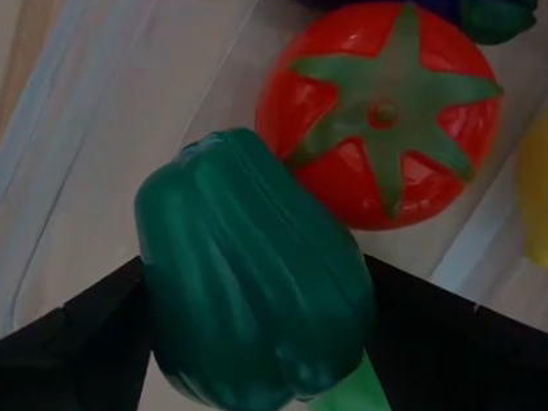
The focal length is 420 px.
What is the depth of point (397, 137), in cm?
8.5
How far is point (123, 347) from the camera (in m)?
0.079
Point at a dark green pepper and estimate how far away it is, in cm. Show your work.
Location: (260, 283)
Edges: (181, 153), (305, 400)
Apparent span = sqrt((305 - 181)^2 + (400 - 153)^2) = 276 px
Actual span: about 4.7 cm
Depth = focal length * actual span / apparent span = 420 * 4.7 / 276 = 7.2 cm
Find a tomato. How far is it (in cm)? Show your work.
Location: (379, 106)
Edges: (305, 31), (462, 188)
Apparent span = sqrt((462 - 305)^2 + (188 - 31)^2) = 222 px
Actual span: about 4.8 cm
Depth = focal length * actual span / apparent span = 420 * 4.8 / 222 = 9.1 cm
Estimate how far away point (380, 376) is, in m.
0.091
